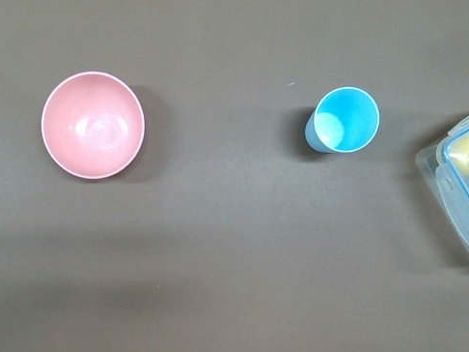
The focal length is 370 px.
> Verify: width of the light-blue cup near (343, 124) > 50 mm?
Yes.
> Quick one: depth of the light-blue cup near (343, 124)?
506 mm.
